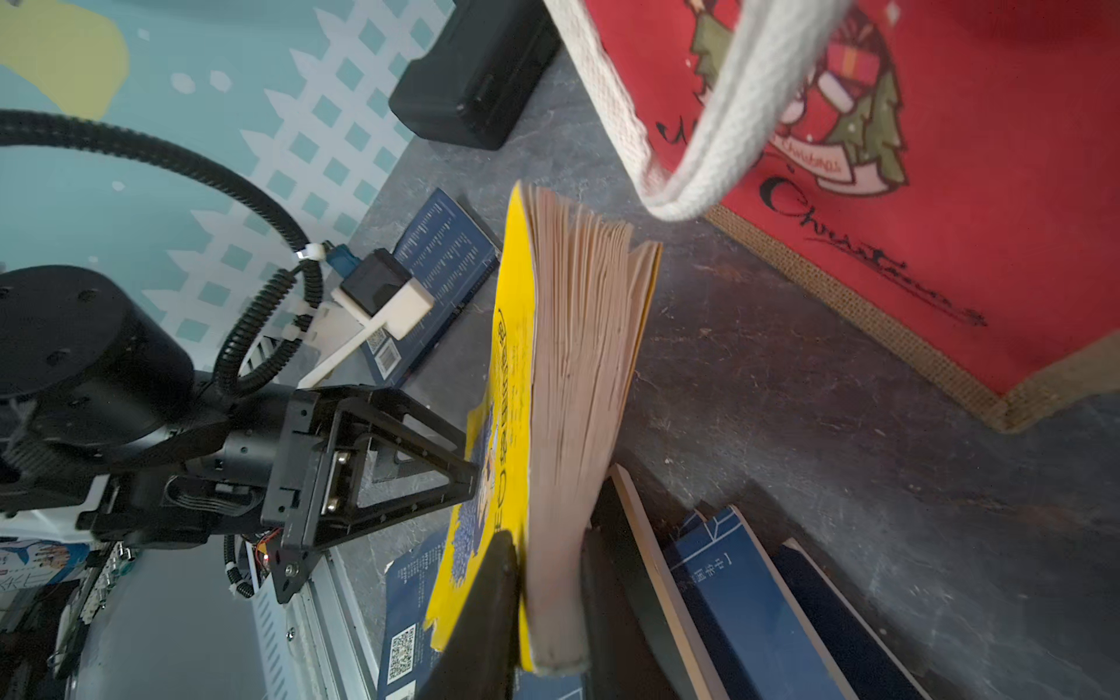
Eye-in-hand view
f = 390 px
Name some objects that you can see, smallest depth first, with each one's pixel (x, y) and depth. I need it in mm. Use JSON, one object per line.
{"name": "dark blue book", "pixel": [873, 671], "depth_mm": 155}
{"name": "dark blue book", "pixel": [760, 643], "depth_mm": 159}
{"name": "dark blue book", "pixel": [408, 658], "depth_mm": 261}
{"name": "black case", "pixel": [471, 88], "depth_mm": 399}
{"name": "dark blue book", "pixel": [442, 247], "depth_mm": 420}

